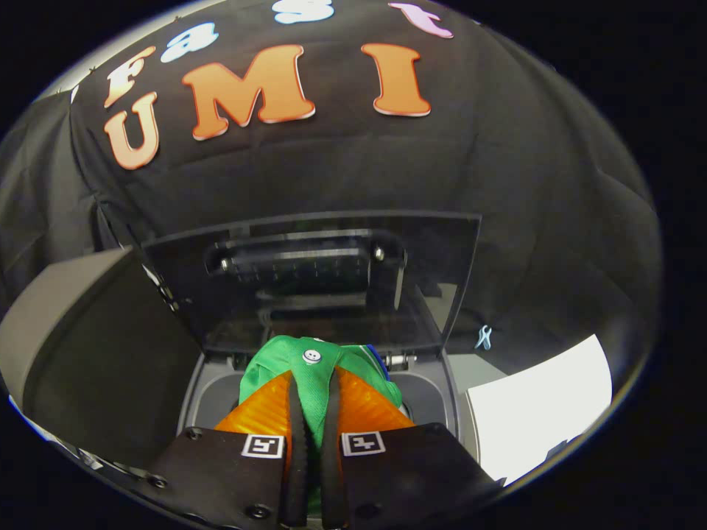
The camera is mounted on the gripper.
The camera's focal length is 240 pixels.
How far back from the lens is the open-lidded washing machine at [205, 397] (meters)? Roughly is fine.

It's 0.21 meters away.

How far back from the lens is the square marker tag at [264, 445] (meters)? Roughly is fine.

It's 0.05 meters away.

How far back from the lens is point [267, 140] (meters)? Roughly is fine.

It's 0.56 meters away.

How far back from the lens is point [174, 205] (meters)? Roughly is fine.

It's 0.67 meters away.

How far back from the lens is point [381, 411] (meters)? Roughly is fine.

It's 0.09 meters away.

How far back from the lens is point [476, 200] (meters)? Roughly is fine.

It's 0.65 meters away.

